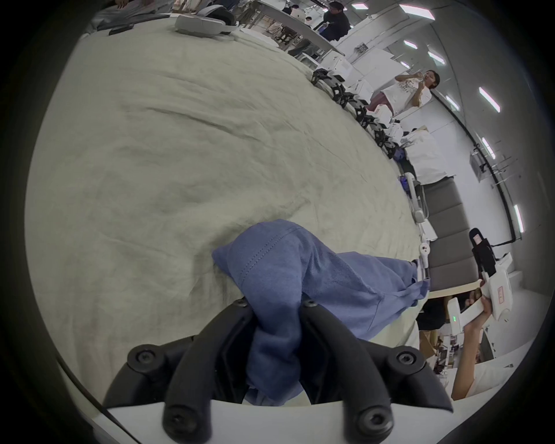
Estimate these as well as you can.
| foreground pick, point (284, 184) vs point (415, 245) | point (284, 184) |
| point (297, 195) or point (381, 197) in front | point (297, 195) |
| 3D distance between point (328, 311) and point (381, 197) (centimeters) | 42.5 |
| point (268, 350)/point (182, 146) closer to camera | point (268, 350) |
| estimated depth of point (328, 311) (centimeters) | 8.1 |
| direct distance point (297, 195)–point (268, 350) (centimeters) | 15.5 |
| d(point (284, 184), point (415, 245)) (centimeters) | 73.9 |
